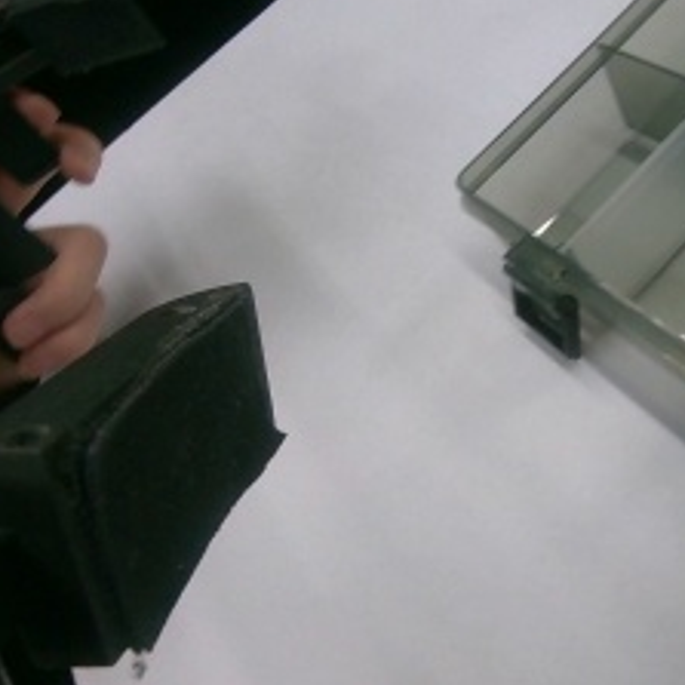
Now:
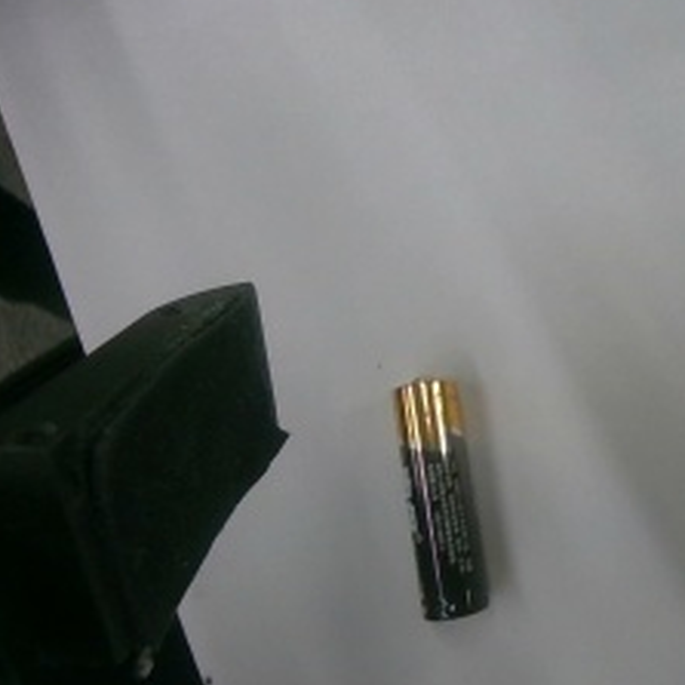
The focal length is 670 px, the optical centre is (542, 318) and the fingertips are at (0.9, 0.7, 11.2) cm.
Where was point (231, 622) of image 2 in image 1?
out of view
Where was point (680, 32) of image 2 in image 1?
[521, 389]
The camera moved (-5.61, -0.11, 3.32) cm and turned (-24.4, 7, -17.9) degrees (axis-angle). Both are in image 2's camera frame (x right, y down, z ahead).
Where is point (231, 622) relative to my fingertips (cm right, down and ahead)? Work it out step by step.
Same point in image 1: out of view, so can't triangulate
Depth by eye: about 15.2 cm
Right of the camera = (x - centre x) * depth / focal length = (231 - 542) * 15.2 / 670 = -7.1 cm
Down from the camera = (y - centre y) * depth / focal length = (622 - 318) * 15.2 / 670 = 6.9 cm
Offset = (right, down, depth) - fingertips = (-7.1, 6.9, 15.2) - (0.9, 0.7, 11.2) = (-8.0, 6.2, 4.0) cm
Is that point where the fingertips would close? no
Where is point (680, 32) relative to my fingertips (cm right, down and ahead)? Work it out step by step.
Same point in image 1: (521, 389)
Lens distortion: small
Corrected for the turn = (521, 389) rotated by (24.4, -7, 17.9) degrees = (460, 75)
Parallax in x = 460 - 680 = -220 px
Pixels from centre = 460 - 542 = -82 px
Depth = (focal length * move right - pixels from centre * move ahead) / parallax = (670 * (-5.61) - (-82) * 3.32) / (-220) = (-3758.7 - (-272.24)) / (-220) = -3486.46 / (-220) = 15.8 cm
Right of the camera = (x - centre x) * depth / focal length = (680 - 542) * 15.8 / 670 = 3.3 cm
Down from the camera = (y - centre y) * depth / focal length = (32 - 318) * 15.8 / 670 = -6.7 cm
Offset = (right, down, depth) - fingertips = (3.3, -6.7, 15.8) - (0.9, 0.7, 11.2) = (2.4, -7.4, 4.6) cm
Is that point where the fingertips would close? no
